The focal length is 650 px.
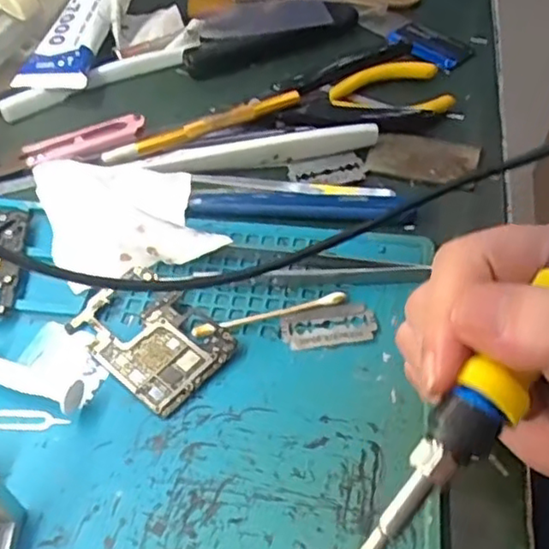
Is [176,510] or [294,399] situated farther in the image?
[294,399]

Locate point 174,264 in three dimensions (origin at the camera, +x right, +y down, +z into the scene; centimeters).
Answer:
(-4.7, -0.5, 31.0)

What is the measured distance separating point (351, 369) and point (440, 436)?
10.0 centimetres

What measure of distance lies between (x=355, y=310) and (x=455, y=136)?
14.1 centimetres

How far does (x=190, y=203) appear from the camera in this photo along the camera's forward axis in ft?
1.122

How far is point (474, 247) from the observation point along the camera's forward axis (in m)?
0.198

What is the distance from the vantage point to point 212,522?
0.233 meters

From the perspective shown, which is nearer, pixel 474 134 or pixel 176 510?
pixel 176 510

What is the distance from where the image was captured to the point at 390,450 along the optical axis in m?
0.248

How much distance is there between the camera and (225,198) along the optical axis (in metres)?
0.343

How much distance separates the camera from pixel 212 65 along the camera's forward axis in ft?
1.372

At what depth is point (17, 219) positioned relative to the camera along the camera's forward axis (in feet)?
1.083

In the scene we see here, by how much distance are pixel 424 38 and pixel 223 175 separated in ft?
0.615

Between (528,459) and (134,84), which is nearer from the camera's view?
(528,459)

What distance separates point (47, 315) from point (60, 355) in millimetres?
23

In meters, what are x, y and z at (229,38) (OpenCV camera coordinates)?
(-0.028, -0.147, 0.418)

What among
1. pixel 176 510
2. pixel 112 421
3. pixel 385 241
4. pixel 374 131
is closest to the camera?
pixel 176 510

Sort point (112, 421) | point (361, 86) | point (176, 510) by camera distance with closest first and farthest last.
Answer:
point (176, 510) < point (112, 421) < point (361, 86)

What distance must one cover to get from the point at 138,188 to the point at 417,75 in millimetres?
193

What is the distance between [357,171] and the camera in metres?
0.357

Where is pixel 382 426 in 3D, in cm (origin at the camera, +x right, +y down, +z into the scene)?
(4.3, 6.1, 25.6)

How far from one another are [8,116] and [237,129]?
137 mm

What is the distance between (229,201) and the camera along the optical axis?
1.122 feet
